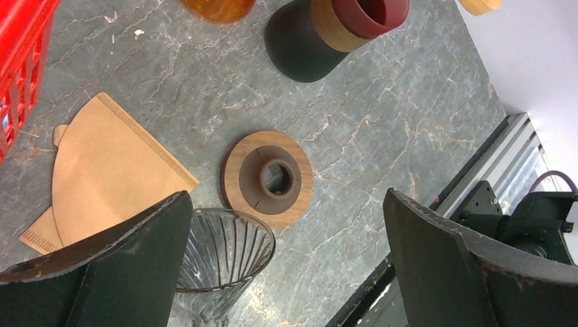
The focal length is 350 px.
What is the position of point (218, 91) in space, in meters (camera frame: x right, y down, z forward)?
(-0.070, -0.072, 0.351)

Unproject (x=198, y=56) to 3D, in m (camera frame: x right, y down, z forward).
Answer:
(-0.089, -0.105, 0.344)

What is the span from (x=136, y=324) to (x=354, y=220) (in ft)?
1.14

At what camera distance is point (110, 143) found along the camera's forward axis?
0.970ft

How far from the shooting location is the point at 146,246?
0.10 metres

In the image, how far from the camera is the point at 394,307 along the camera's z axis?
437 mm

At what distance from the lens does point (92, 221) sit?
283mm

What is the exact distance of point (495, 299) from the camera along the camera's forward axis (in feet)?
0.23

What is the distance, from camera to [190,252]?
1.024 feet

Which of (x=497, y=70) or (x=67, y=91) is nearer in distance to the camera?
(x=67, y=91)

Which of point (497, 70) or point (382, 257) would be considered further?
point (497, 70)

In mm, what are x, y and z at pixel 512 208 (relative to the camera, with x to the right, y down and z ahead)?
(380, 77, 595)

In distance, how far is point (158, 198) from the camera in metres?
0.31

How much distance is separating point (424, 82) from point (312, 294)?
1.122 feet

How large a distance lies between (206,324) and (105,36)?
26.3cm

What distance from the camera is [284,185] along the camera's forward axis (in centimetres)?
35.8

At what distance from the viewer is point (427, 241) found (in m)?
0.10

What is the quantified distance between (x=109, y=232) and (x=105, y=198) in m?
0.22

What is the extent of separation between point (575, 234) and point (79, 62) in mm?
501

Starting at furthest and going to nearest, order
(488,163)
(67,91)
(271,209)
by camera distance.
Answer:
(488,163) → (271,209) → (67,91)

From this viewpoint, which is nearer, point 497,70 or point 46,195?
point 46,195

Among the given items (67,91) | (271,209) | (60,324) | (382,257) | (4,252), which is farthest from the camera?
(382,257)

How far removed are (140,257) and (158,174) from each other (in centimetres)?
22.8
